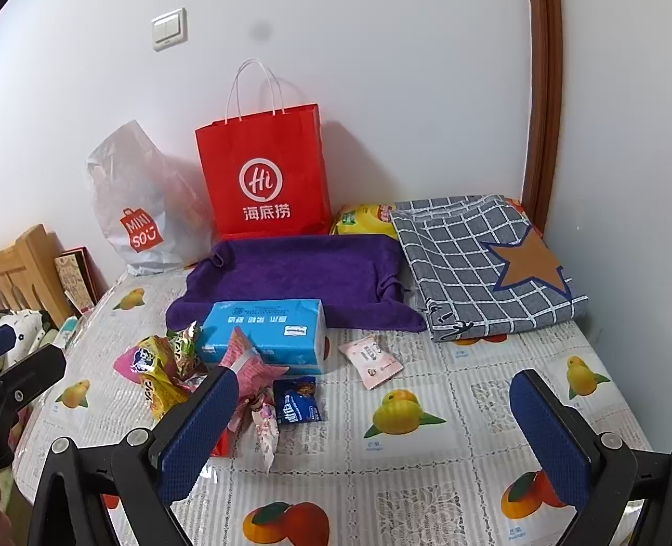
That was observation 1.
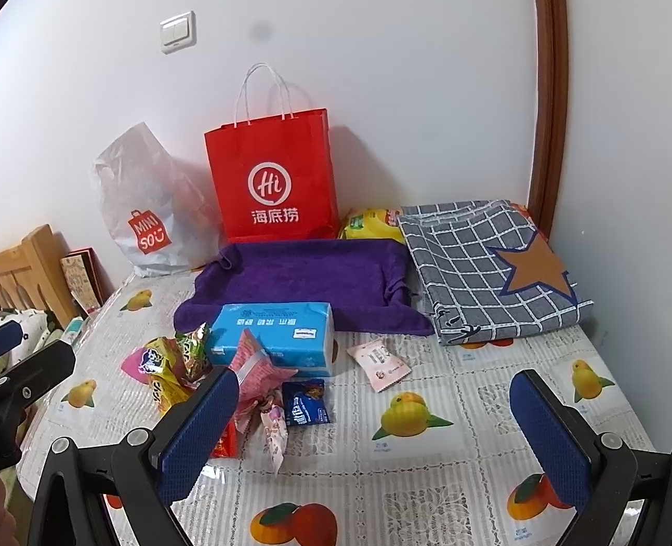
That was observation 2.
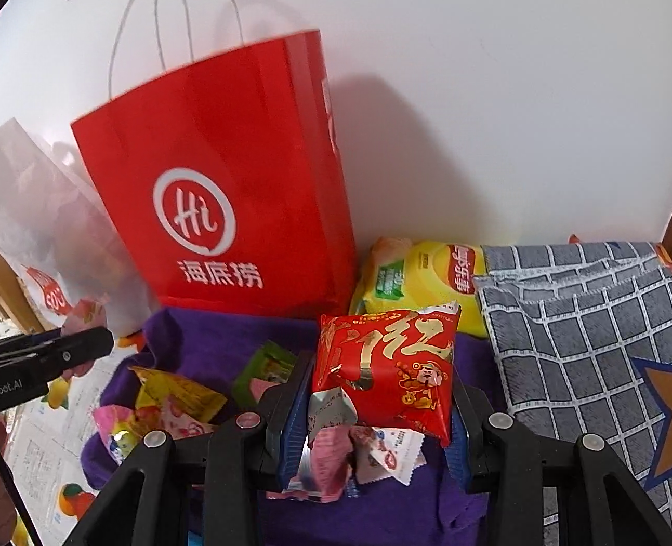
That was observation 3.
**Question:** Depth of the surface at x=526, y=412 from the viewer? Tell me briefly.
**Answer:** Roughly 17.2 centimeters from the viewpoint.

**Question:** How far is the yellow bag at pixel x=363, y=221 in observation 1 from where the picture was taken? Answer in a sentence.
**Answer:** It's 61.5 centimeters away.

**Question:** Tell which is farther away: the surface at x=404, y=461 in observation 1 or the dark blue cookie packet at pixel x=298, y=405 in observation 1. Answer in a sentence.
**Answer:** The farther one is the dark blue cookie packet at pixel x=298, y=405 in observation 1.

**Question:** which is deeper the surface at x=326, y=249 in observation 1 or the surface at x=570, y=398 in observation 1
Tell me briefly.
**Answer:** The surface at x=326, y=249 in observation 1.

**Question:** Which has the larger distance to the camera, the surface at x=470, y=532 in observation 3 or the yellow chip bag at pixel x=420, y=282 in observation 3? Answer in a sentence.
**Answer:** The yellow chip bag at pixel x=420, y=282 in observation 3 is further.

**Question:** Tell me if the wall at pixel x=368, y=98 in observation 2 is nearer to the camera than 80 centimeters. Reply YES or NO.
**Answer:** YES.

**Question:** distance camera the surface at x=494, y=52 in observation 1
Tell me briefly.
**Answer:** About 48.8 centimeters.

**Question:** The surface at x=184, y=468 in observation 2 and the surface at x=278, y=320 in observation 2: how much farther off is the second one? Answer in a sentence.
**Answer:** It's 31.9 centimeters deeper.

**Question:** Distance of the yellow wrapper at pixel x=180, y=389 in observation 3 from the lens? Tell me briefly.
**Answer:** Depth: 24.7 centimeters.

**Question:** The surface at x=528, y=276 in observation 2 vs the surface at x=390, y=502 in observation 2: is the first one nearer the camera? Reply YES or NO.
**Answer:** NO.

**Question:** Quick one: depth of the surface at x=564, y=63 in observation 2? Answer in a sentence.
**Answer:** It's about 42.3 centimeters away.

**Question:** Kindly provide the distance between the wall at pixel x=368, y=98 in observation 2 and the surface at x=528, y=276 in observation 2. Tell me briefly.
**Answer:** Straight line: 45.3 centimeters.

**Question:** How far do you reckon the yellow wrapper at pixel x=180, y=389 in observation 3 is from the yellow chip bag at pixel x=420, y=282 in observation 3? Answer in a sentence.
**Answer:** My estimate is 24.2 centimeters.

